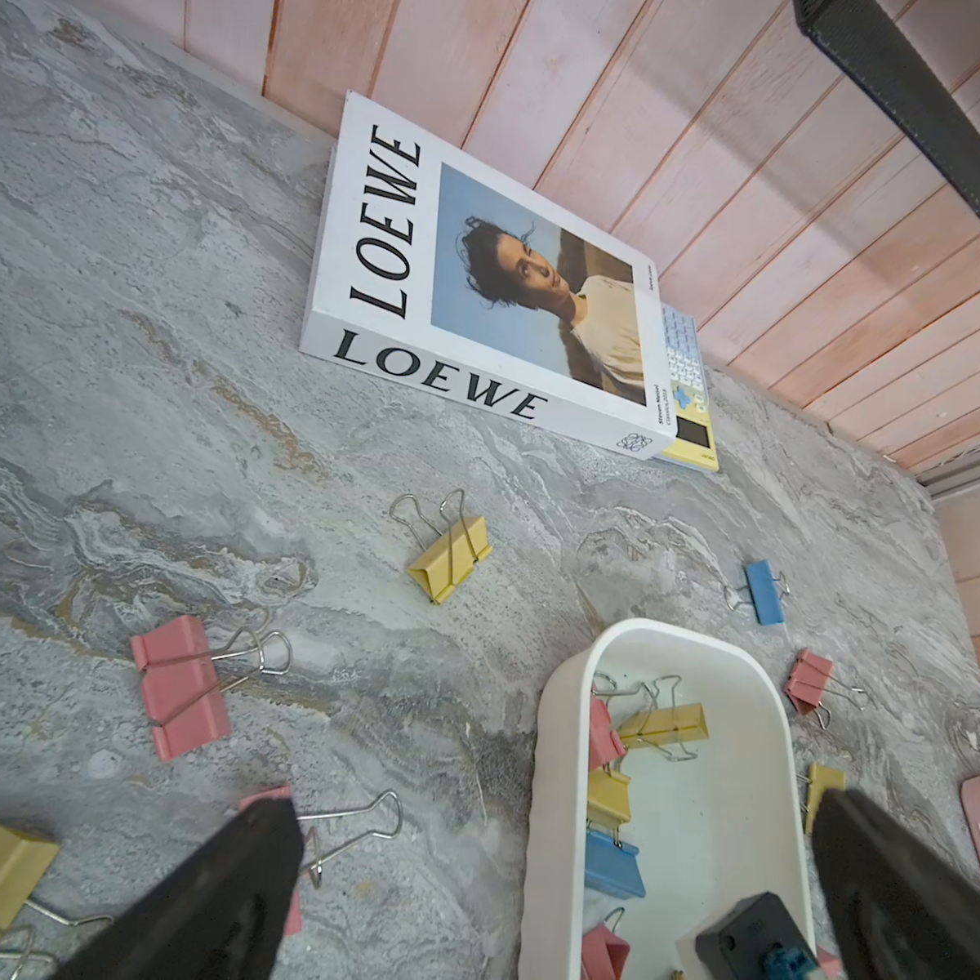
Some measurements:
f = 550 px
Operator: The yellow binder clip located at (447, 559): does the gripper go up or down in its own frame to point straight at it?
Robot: down
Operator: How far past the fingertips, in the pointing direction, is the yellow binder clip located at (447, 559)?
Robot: ~7.9 in
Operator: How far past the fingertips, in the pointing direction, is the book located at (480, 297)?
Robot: ~12.4 in
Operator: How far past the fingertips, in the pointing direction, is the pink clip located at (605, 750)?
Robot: ~6.2 in
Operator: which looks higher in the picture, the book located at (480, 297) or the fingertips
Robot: the book located at (480, 297)
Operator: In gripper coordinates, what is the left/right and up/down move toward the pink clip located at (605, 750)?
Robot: right by 1.1 in; down by 6.8 in
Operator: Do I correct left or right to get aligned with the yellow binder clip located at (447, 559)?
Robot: left
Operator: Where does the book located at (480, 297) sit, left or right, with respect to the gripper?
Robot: left
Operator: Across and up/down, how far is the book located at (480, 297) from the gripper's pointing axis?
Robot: left by 1.9 in; up by 1.5 in
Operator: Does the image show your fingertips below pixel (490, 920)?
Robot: no
